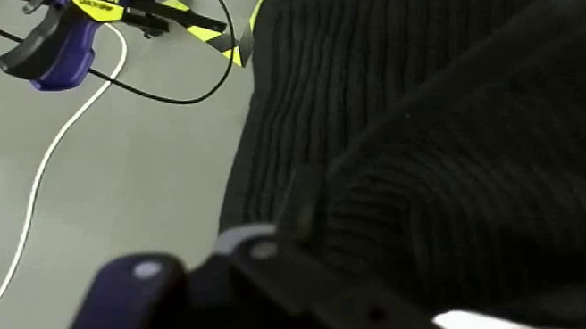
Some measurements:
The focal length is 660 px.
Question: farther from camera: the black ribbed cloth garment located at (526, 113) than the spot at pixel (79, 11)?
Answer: No.

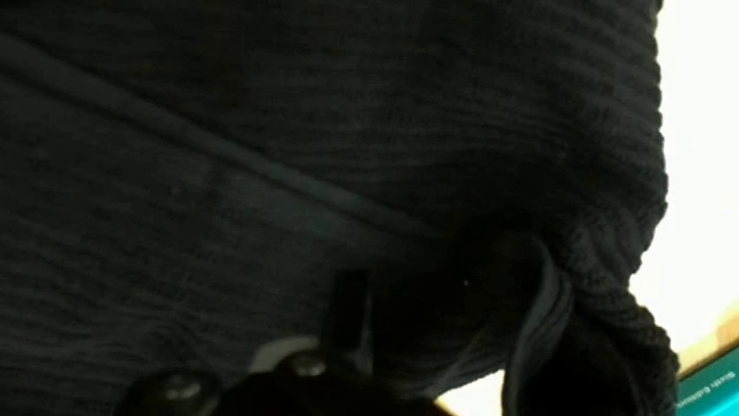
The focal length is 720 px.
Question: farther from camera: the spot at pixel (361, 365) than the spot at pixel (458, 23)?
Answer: No.

